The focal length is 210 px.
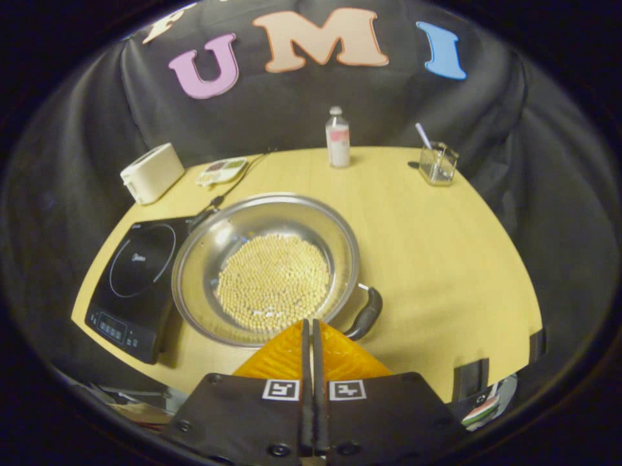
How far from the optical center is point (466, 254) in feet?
1.011

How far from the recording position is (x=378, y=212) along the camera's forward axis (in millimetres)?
416

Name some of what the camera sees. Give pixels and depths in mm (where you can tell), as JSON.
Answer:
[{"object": "spoon", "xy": [423, 134], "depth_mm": 442}, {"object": "white toaster", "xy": [151, 173], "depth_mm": 514}, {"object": "bottle", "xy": [338, 137], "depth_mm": 485}, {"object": "small divided dish", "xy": [221, 171], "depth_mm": 612}, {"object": "black induction cooktop", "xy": [132, 277]}, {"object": "wooden table", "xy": [433, 246], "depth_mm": 333}]

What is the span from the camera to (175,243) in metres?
0.347

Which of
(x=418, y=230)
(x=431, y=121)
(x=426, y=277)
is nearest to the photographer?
(x=426, y=277)

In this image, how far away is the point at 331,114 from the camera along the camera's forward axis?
448 millimetres

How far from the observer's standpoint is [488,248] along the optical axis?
304mm

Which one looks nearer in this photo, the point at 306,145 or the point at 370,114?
the point at 370,114

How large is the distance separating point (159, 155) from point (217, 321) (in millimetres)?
658

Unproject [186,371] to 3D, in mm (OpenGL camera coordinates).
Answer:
(-194, -242, -210)

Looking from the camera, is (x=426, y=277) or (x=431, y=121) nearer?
(x=426, y=277)

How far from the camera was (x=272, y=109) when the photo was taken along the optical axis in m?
0.576

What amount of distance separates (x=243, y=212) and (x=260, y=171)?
306 millimetres

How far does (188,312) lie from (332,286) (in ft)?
0.692

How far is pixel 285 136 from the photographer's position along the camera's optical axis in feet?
2.176

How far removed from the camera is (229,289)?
1.058ft

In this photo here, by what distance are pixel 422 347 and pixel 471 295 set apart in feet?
0.426

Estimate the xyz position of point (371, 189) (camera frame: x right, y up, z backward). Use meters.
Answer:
(0.145, 0.117, -0.475)
